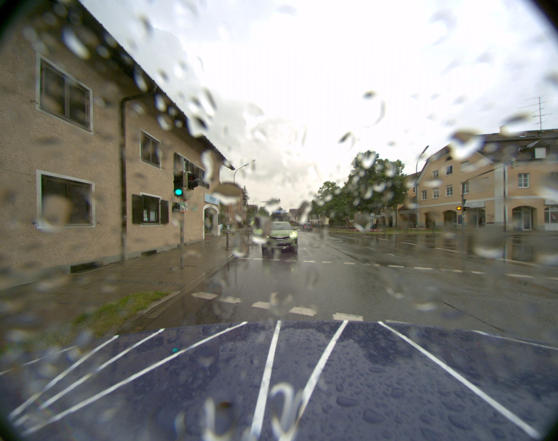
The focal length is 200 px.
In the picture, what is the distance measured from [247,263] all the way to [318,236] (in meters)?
12.9

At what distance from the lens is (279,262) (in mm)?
7780

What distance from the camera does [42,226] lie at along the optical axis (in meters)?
4.84

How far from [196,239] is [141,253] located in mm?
4855

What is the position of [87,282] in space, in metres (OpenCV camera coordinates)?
(-5.13, 1.59, 5.21)

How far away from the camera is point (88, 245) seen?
5.96 metres

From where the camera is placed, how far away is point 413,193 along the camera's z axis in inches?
1576

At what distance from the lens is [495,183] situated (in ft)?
74.9

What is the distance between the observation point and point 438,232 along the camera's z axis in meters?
24.4

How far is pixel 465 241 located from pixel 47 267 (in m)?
37.6

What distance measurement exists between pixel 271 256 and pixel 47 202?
7222 millimetres

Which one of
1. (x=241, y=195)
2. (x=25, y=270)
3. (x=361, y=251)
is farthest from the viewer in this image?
(x=241, y=195)

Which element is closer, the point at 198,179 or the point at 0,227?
the point at 0,227

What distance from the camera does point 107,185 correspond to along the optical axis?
6611 mm

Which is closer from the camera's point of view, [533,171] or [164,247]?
[164,247]

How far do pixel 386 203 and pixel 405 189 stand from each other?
19.7ft

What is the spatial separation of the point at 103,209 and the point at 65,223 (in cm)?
115

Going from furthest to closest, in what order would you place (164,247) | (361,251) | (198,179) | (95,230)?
1. (198,179)
2. (361,251)
3. (164,247)
4. (95,230)

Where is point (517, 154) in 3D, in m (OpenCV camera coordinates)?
(27.86, -8.00, 22.98)

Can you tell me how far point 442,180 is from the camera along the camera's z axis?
29.7 meters

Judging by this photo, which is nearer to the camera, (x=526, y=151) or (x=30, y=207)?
(x=30, y=207)

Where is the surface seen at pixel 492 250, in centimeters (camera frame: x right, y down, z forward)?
(2508, 325, 2309)

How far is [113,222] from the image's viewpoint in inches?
269
